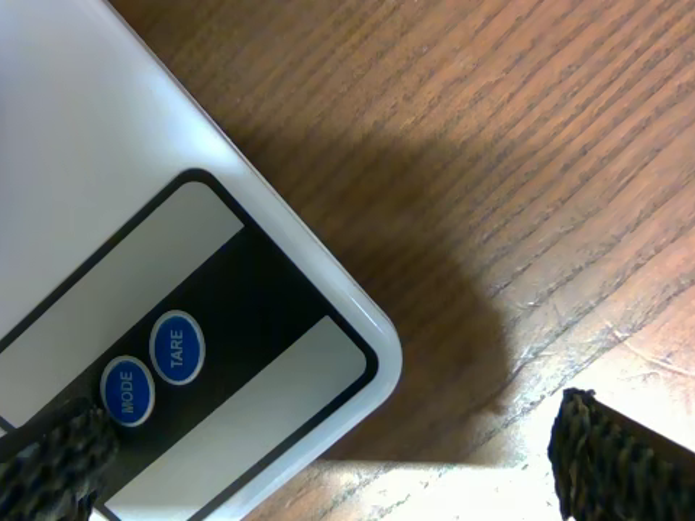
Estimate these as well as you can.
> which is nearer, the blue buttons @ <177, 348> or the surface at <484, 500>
the blue buttons @ <177, 348>
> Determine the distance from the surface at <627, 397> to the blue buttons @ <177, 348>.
approx. 103 millimeters
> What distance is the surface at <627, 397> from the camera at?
approx. 113 millimeters
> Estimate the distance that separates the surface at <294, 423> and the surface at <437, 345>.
approx. 38 millimeters
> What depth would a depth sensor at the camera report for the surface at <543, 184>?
approx. 108 millimeters
